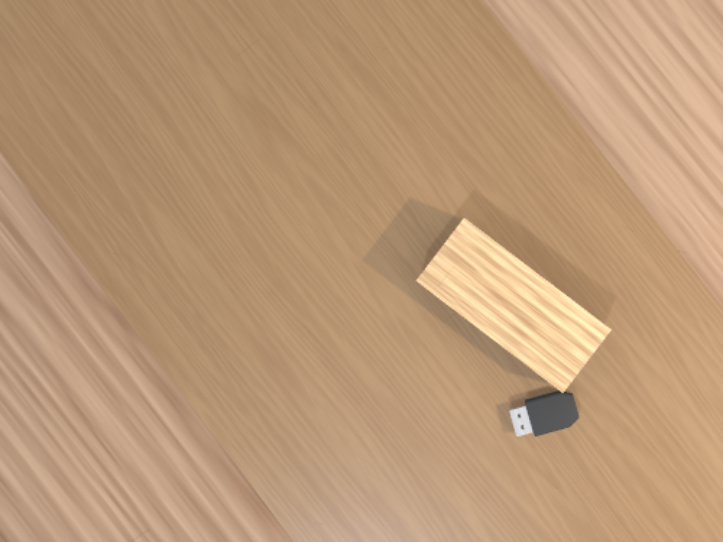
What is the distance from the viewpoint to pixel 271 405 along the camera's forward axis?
0.41 meters

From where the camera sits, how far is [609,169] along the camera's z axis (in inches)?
14.77

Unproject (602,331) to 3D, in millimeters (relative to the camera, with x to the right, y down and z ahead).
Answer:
(119, 30, 356)

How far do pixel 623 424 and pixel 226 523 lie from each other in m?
0.22

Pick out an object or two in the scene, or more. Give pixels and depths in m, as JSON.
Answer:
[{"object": "block", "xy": [514, 305], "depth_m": 0.363}, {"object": "plug", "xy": [544, 414], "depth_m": 0.375}]

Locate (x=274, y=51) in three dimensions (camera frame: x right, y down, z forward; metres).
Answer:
(-0.045, -0.117, 0.403)

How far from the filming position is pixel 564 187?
379 mm

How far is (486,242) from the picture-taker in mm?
365

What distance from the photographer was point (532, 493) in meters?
0.38

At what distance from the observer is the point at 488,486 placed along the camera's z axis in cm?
38.7

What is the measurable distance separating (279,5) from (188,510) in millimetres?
273

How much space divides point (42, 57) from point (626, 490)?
1.265ft

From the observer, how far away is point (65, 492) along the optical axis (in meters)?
0.42

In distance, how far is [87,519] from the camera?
422 mm
